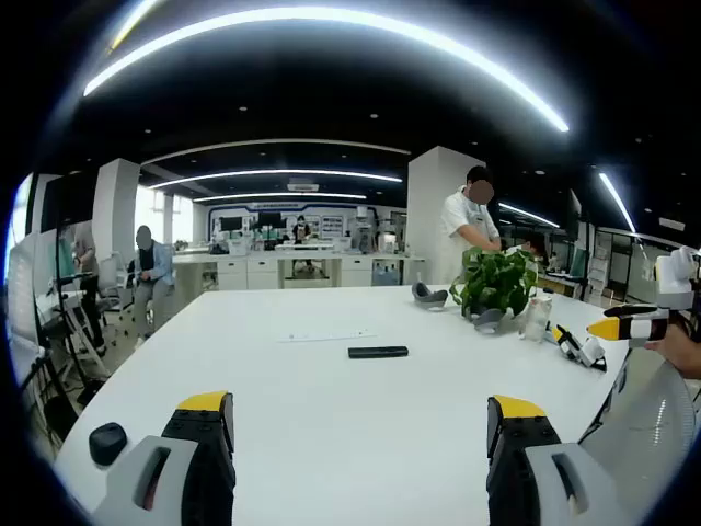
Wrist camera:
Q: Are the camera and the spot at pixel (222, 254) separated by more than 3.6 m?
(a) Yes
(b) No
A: b
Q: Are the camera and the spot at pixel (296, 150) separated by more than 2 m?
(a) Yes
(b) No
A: a
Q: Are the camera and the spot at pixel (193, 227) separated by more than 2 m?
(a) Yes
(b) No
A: a
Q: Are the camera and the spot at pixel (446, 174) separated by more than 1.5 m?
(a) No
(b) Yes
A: b
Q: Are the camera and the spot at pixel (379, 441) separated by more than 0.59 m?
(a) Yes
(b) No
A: b
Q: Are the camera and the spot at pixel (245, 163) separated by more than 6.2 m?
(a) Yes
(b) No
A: b
